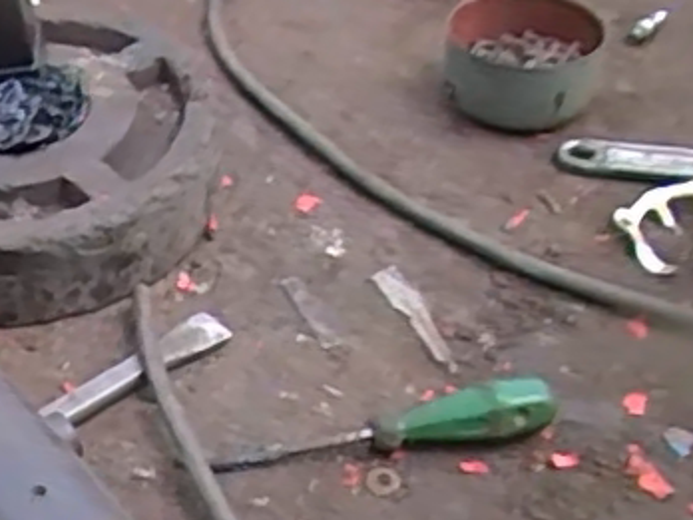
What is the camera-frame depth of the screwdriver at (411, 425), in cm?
56.1
